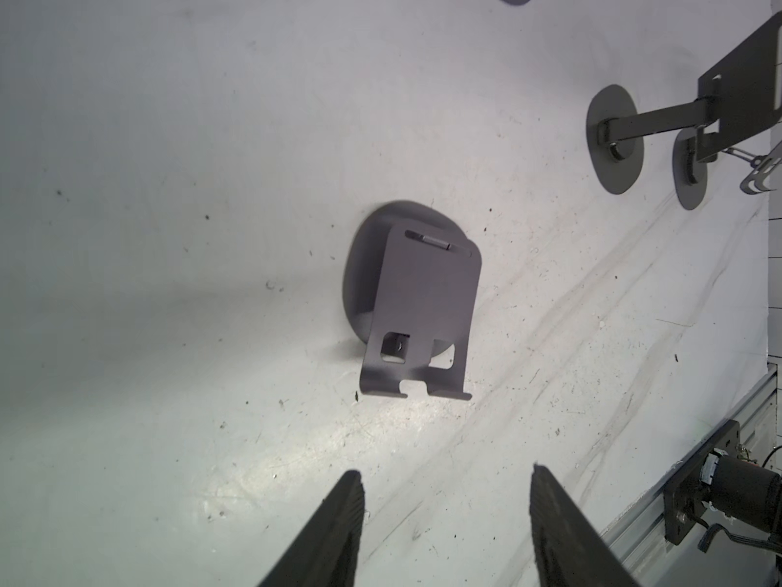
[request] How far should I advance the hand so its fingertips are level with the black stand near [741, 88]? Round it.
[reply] Roughly 18 cm.
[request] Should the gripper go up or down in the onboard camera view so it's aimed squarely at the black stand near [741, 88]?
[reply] Up.
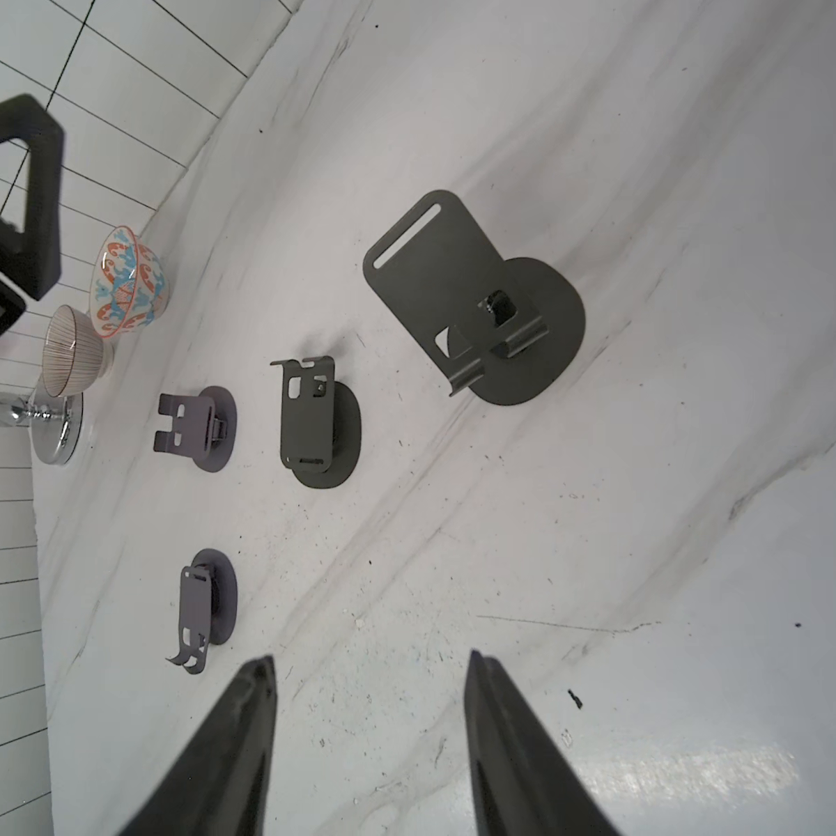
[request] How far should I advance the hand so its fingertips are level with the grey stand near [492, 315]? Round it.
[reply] Roughly 17 cm.
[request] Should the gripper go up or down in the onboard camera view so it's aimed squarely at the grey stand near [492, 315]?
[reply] Up.
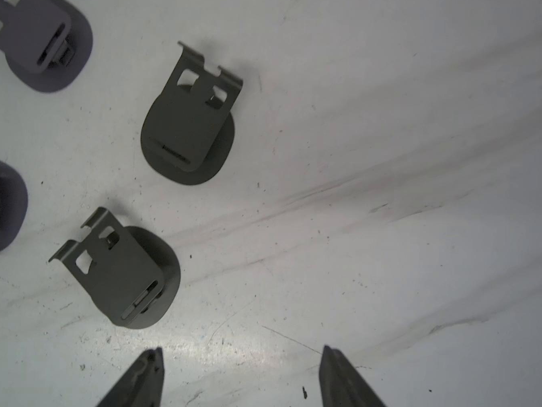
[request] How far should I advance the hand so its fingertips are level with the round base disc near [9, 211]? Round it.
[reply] Roughly 16 cm.
